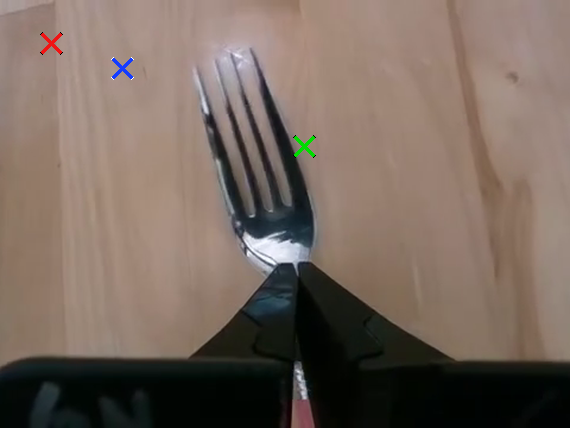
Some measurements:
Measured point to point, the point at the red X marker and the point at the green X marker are 10.8 centimeters apart.
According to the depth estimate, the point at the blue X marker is 13.9 centimeters from the camera.
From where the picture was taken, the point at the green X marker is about 12.9 centimeters away.
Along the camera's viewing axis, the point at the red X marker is 14.3 centimeters out.
